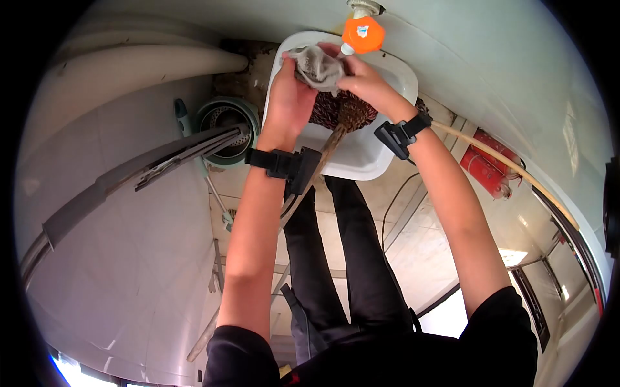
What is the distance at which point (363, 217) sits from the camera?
548 millimetres

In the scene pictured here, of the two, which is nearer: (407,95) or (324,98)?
(407,95)

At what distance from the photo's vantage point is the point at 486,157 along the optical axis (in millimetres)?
698

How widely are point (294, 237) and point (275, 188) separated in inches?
15.19

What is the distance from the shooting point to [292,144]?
0.259m

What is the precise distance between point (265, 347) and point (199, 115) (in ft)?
2.156

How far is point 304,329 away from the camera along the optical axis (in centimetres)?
42.6

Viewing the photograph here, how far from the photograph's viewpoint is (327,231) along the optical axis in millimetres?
1173

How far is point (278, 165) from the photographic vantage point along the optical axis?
0.241 metres

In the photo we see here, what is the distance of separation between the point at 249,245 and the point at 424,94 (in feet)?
3.046

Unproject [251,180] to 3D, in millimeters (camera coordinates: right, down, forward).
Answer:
(-84, -35, 244)

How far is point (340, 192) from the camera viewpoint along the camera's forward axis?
2.443 ft

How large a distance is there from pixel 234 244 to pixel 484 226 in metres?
0.344

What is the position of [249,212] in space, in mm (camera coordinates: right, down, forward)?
(-86, 5, 243)

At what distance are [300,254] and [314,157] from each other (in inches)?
13.93

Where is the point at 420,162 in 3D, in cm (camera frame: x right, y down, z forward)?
(15.2, -6.6, 25.7)

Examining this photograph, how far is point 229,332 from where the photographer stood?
0.172 meters

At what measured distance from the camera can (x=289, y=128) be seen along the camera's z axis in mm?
238

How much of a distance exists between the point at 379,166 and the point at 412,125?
0.278m
